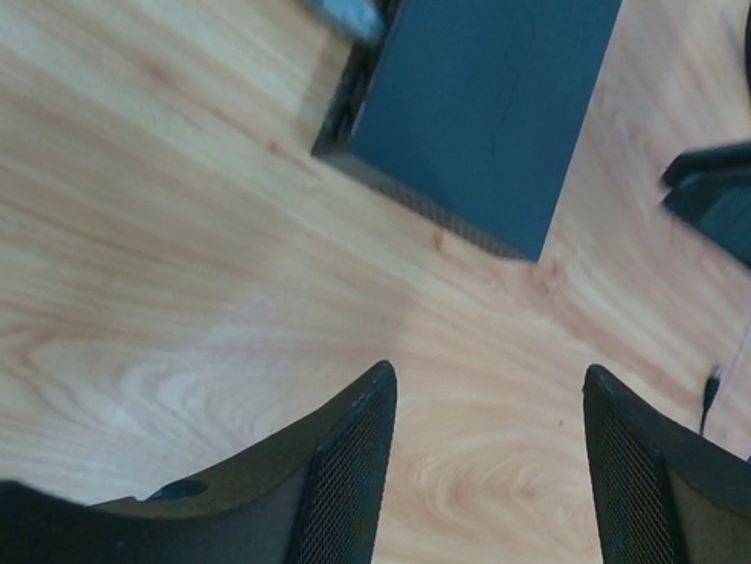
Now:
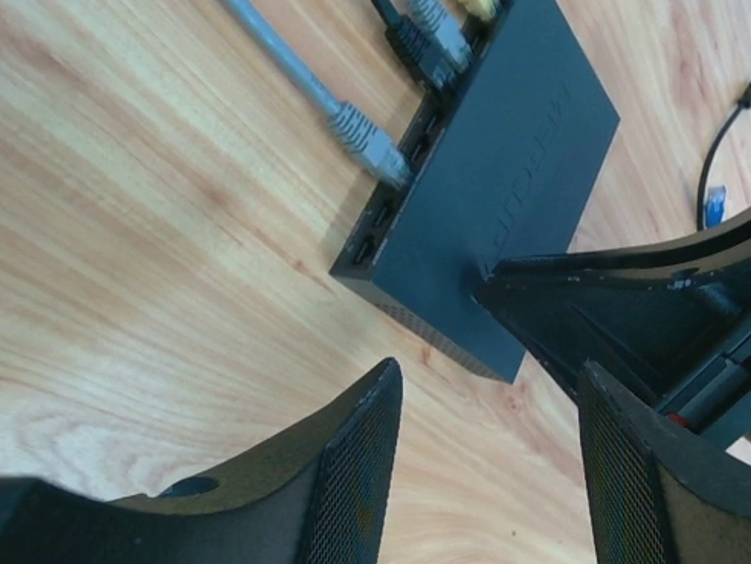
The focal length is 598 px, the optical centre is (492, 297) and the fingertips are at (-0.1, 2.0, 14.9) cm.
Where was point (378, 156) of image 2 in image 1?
[340, 8]
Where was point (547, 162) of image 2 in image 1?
[552, 4]
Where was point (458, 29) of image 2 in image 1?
out of view
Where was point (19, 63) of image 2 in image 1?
out of view
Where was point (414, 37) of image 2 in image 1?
out of view
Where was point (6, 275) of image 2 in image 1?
out of view
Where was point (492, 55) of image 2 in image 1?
out of view
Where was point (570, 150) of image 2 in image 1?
out of view
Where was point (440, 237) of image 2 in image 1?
[430, 101]
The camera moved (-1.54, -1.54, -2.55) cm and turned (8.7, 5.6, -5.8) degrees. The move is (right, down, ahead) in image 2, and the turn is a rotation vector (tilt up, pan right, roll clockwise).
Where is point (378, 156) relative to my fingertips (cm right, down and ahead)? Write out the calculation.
Same point in image 1: (340, 8)
Lens distortion: small
With the camera's turn undone = (340, 8) rotated by (-8.7, -5.6, 5.8) degrees = (312, 91)
Shift in x = 312 - 378 = -66 px
Pixels from centre = 312 - 492 = -180 px
Depth = (focal length * move right - pixels from centre * move ahead) / shift = (598 * (-1.54) - (-180) * (-2.55)) / (-66) = (-920.92 - 459) / (-66) = -1379.92 / (-66) = 20.9 cm
Right of the camera = (x - centre x) * depth / focal length = (378 - 492) * 20.9 / 598 = -4.0 cm
Down from the camera = (y - centre y) * depth / focal length = (156 - 297) * 20.9 / 598 = -4.9 cm
From the fingertips = (right, down, depth) - fingertips = (-4.0, -4.9, 20.9) - (-0.1, 2.0, 14.9) = (-3.9, -6.9, 6.0) cm
Between the fingers? no
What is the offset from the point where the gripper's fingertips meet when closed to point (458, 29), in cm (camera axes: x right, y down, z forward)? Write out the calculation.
Same point in image 1: out of view, so can't triangulate
Estimated depth ≈ 23.5 cm
Right of the camera = (x - centre x) * depth / focal length = (458 - 492) * 23.5 / 598 = -1.3 cm
Down from the camera = (y - centre y) * depth / focal length = (29 - 297) * 23.5 / 598 = -10.5 cm
From the fingertips = (right, down, depth) - fingertips = (-1.3, -10.5, 23.5) - (-0.1, 2.0, 14.9) = (-1.2, -12.5, 8.6) cm
Between the fingers? no
